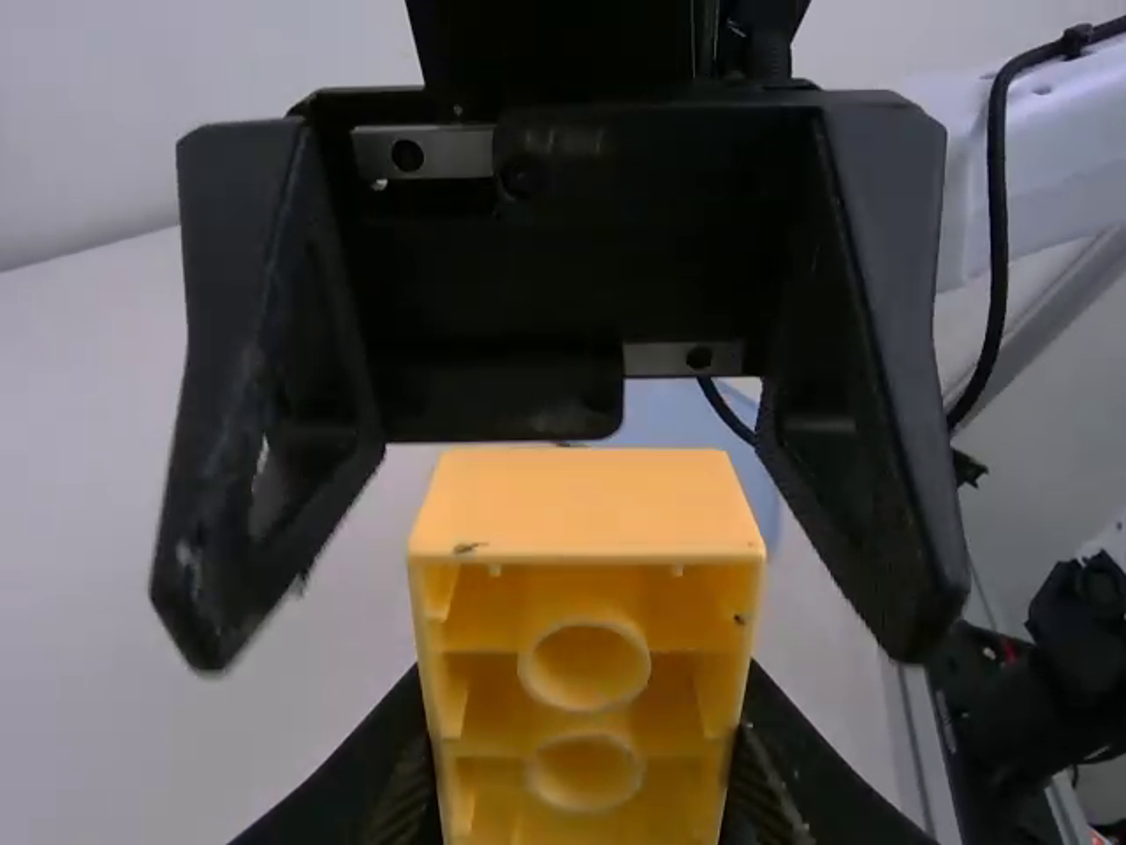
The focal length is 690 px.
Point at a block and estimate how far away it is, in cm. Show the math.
Pixel: (586, 529)
Edges: (416, 646), (752, 646)
Span in pixels = 752 - 416 = 336 px
Physical span ≈ 3.1 cm
Depth = focal length * physical span / span in pixels = 690 * 3.1 / 336 = 6.4 cm
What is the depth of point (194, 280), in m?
0.09
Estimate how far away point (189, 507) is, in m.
0.07
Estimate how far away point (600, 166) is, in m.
0.11
